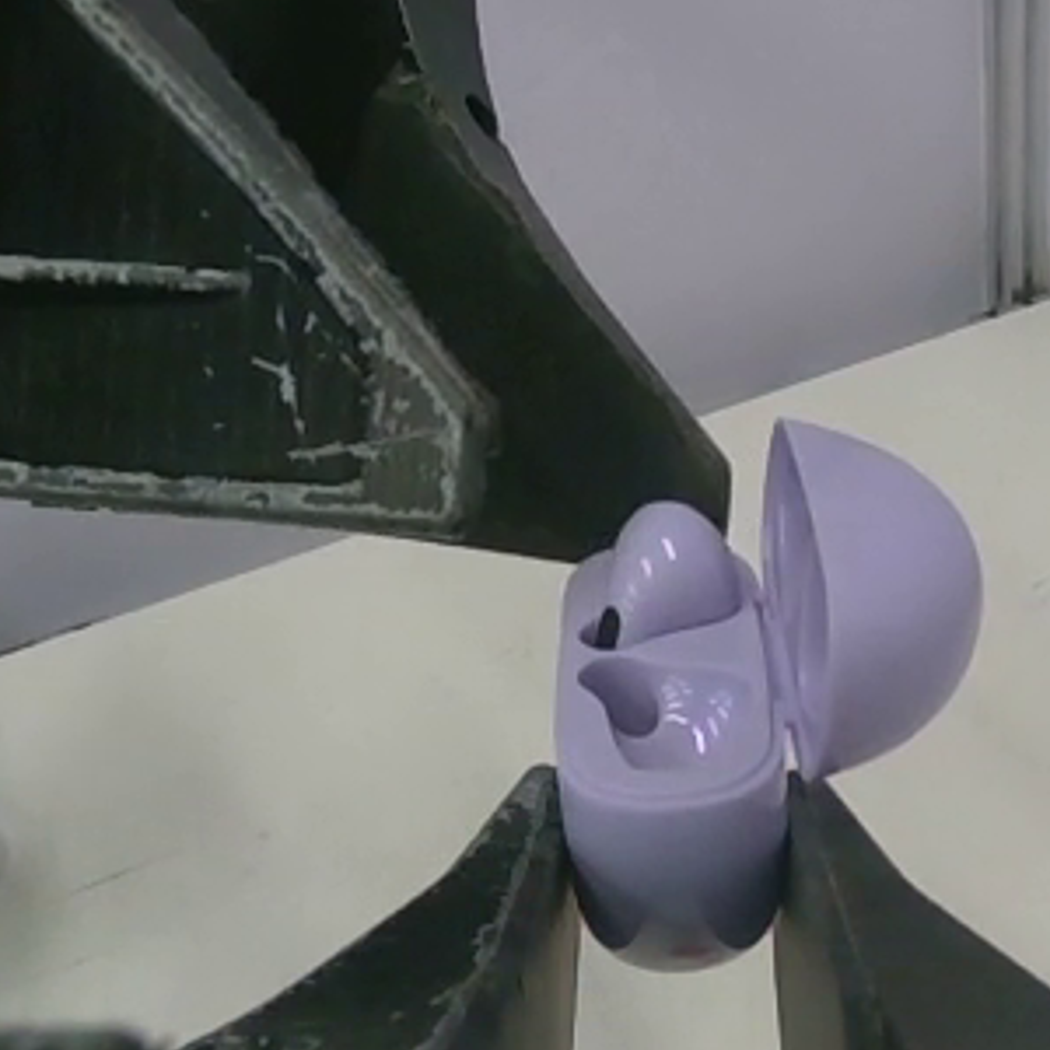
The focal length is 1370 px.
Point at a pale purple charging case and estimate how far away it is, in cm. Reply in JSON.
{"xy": [701, 673], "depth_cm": 12.6}
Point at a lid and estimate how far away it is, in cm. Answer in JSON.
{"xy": [873, 575], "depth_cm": 11.4}
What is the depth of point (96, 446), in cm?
14.6
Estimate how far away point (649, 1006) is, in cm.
44.4
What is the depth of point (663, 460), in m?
0.169
